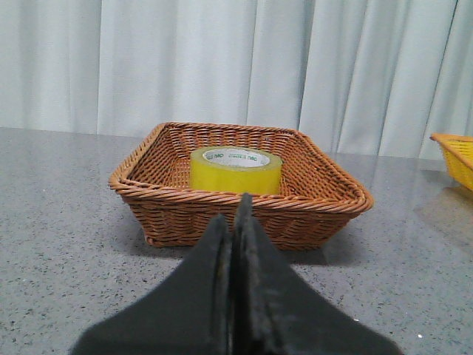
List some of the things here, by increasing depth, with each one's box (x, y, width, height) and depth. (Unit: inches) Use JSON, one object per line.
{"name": "brown wicker basket", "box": [109, 122, 264, 128], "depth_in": 12.6}
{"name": "yellow tape roll", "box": [190, 146, 92, 49], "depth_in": 15.3}
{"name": "yellow basket", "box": [431, 133, 42, 58], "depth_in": 22.5}

